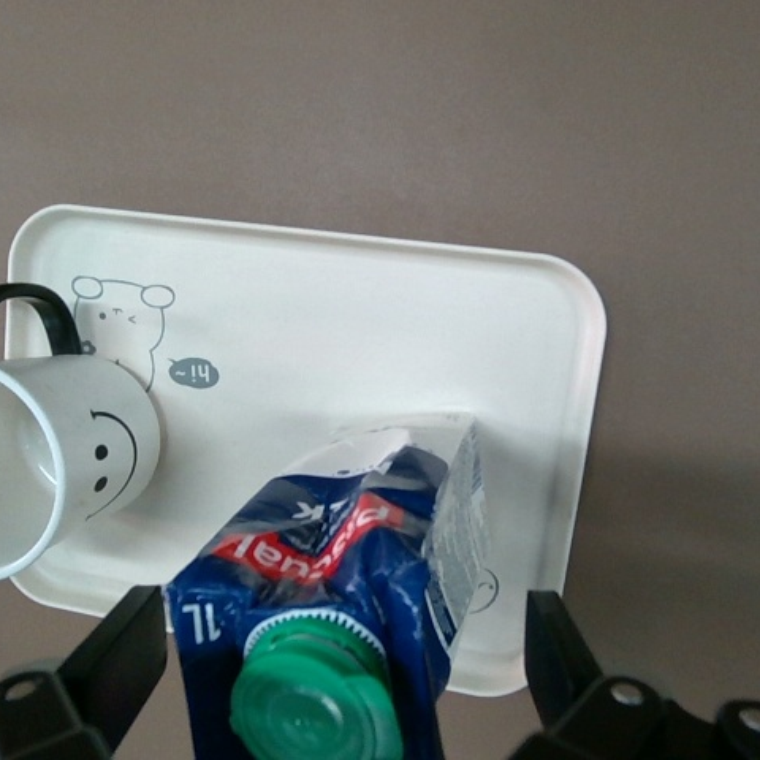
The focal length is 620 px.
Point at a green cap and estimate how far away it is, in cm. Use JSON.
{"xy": [312, 697], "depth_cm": 11.0}
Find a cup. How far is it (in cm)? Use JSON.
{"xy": [13, 452], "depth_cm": 31.5}
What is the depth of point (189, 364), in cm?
31.8
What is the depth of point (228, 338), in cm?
31.3
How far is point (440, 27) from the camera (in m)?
0.284
